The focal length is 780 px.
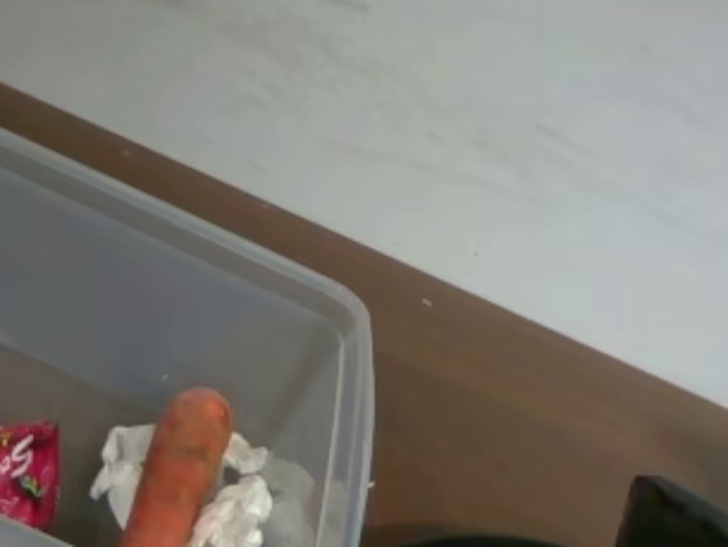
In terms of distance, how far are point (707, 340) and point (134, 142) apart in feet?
1.614

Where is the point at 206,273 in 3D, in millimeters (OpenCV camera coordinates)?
(-69, 0, 331)

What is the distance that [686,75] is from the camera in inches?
22.86

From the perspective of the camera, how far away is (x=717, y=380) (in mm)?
688

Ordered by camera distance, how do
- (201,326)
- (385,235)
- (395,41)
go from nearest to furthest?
(201,326) < (395,41) < (385,235)

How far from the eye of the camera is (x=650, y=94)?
587mm

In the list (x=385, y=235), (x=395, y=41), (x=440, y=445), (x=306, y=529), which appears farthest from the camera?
(x=385, y=235)

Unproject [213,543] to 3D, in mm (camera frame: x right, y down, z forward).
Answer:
(-55, 98, 281)

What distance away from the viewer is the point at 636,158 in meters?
0.608

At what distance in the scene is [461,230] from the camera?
638 mm

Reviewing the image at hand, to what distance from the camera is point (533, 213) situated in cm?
63.0

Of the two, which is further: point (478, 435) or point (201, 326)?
point (478, 435)

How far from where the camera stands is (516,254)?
0.646m

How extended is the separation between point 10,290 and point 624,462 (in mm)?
405

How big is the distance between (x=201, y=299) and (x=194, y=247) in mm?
25

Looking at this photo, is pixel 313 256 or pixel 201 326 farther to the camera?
pixel 313 256

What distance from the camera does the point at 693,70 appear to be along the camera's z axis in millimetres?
579

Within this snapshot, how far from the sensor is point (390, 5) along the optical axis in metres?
0.565

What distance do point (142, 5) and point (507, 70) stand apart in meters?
0.278

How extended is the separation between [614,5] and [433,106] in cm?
13.9

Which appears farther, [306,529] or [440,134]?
[440,134]

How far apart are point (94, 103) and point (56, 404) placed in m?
0.340

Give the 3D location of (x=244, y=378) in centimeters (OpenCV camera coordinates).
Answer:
(-5.5, 4.8, 35.1)
